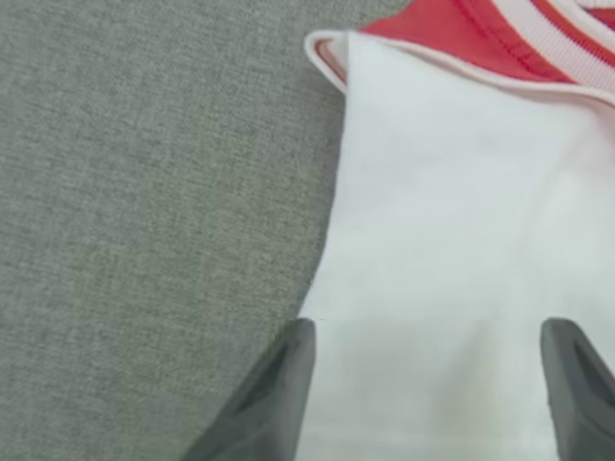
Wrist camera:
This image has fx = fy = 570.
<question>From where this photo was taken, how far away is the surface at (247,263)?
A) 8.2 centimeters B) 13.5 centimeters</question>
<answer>B</answer>
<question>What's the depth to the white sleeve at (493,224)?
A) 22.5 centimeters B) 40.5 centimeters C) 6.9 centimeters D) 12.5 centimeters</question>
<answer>D</answer>
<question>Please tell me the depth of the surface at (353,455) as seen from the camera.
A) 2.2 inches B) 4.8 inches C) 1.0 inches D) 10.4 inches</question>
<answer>B</answer>
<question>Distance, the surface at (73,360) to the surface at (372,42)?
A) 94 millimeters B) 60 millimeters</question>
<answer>A</answer>
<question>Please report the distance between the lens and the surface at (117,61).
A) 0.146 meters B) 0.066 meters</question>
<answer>A</answer>
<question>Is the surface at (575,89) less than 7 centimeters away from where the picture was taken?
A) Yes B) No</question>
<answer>B</answer>
